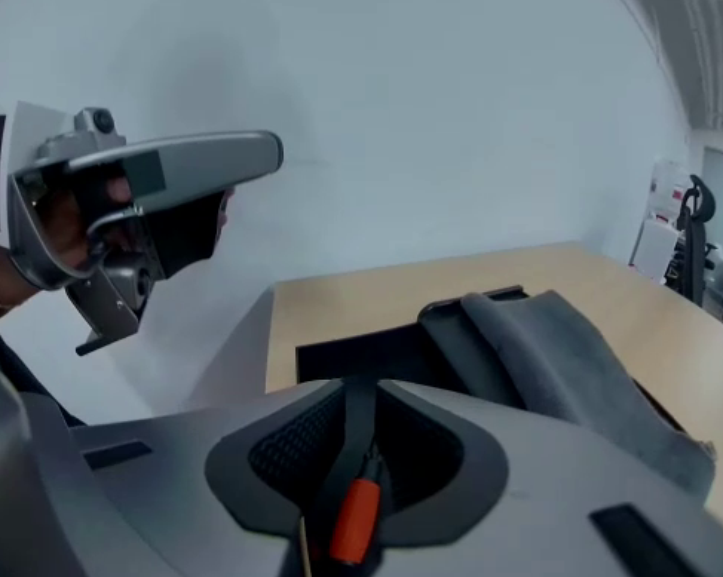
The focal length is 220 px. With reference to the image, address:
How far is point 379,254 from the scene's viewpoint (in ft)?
1.53

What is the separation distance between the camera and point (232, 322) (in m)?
0.44

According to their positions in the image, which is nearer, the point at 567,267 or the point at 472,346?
the point at 472,346

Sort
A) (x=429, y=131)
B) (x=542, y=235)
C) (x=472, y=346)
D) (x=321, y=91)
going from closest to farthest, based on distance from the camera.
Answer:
(x=472, y=346) → (x=321, y=91) → (x=429, y=131) → (x=542, y=235)

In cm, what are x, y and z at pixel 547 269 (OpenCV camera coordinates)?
(46.0, -3.8, 46.1)

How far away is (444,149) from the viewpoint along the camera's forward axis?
0.39 meters

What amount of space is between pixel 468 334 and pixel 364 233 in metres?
0.30

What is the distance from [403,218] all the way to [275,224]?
0.25 meters

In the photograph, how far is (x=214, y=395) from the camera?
526 mm

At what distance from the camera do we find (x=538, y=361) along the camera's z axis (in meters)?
0.14

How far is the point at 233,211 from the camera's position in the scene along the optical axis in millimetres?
352

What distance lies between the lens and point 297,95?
0.28m

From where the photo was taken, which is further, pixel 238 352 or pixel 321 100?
pixel 238 352

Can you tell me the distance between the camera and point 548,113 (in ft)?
1.26

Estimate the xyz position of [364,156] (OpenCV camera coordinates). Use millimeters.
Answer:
(5, -237, 362)

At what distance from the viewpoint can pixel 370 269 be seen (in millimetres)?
469

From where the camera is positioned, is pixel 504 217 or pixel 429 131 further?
pixel 504 217

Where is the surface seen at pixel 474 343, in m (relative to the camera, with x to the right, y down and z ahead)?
(0.099, 0.050, 0.185)

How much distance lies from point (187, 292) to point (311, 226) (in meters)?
0.29

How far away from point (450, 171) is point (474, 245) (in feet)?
0.66

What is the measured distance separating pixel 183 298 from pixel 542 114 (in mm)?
960

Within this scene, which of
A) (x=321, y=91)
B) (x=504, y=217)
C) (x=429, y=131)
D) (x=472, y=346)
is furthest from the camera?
(x=504, y=217)

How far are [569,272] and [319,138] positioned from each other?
2.139ft
